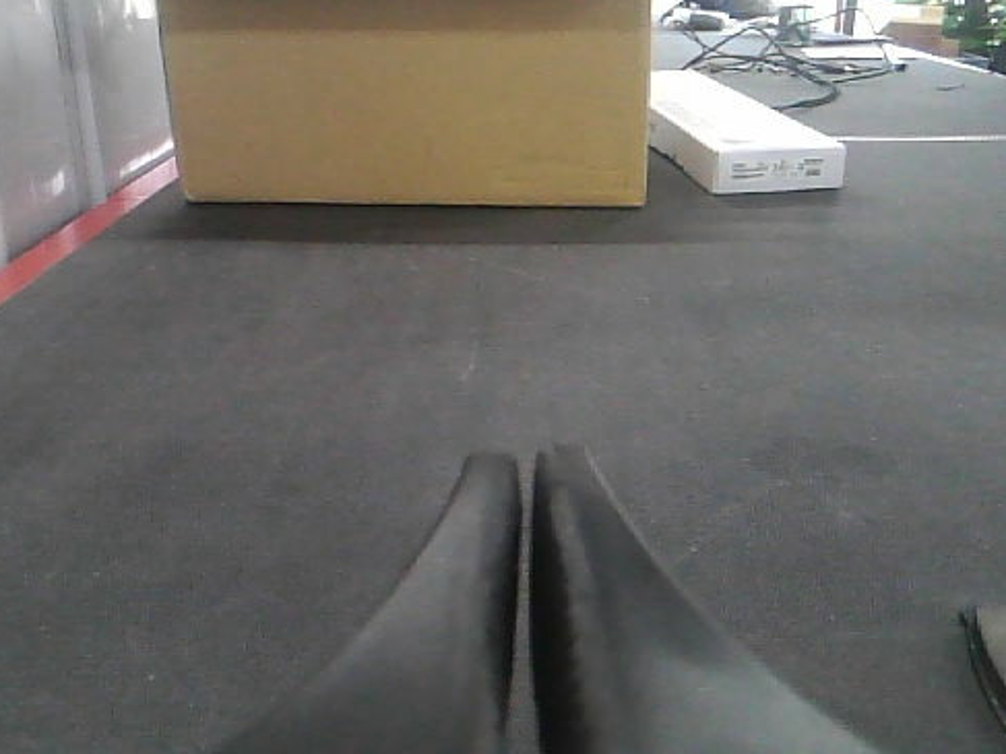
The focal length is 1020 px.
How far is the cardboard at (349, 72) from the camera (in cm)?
95.0
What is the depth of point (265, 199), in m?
0.994
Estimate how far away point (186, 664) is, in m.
0.380
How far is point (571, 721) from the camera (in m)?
0.074
